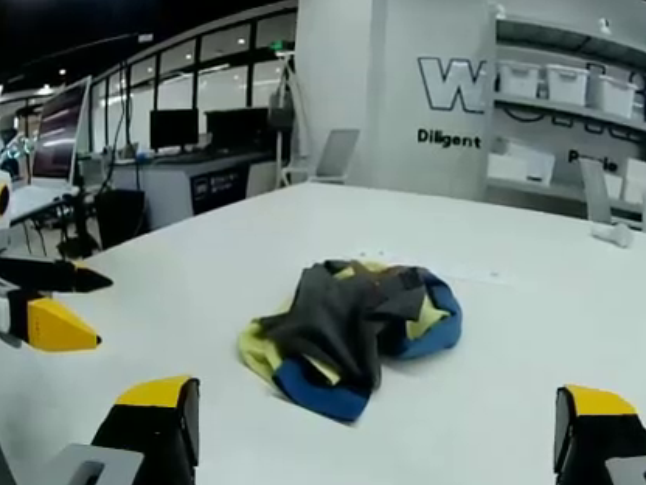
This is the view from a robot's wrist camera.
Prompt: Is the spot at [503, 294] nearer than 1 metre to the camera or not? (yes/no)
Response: yes

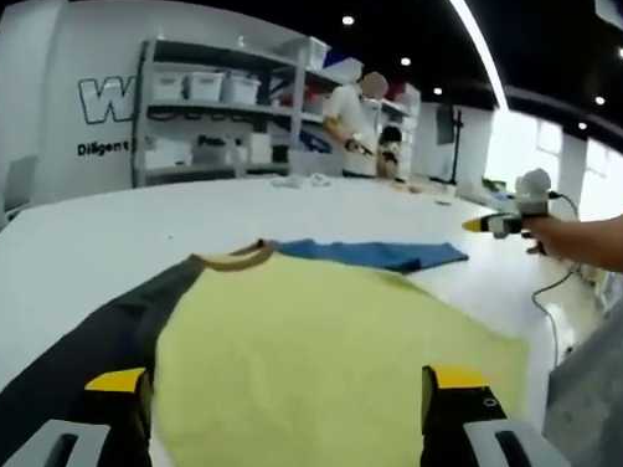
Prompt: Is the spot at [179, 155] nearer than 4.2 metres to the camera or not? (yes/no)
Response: yes

